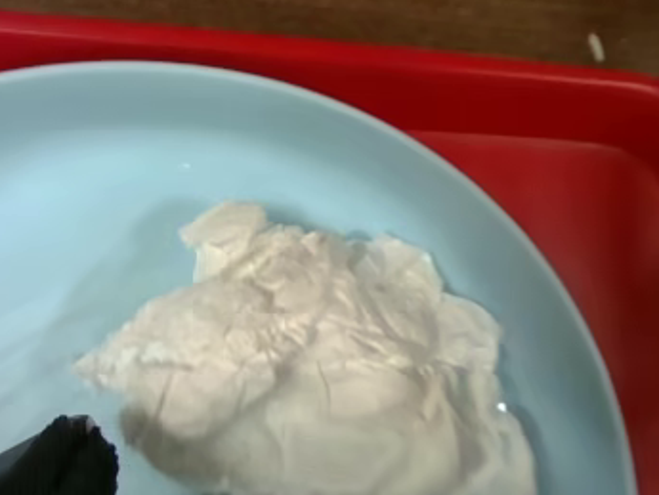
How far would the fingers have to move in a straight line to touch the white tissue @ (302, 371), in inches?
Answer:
0.9
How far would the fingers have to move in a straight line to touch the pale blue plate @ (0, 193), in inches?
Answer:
3.5
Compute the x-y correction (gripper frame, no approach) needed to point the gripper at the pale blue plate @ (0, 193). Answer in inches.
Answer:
left by 3.0, up by 1.1
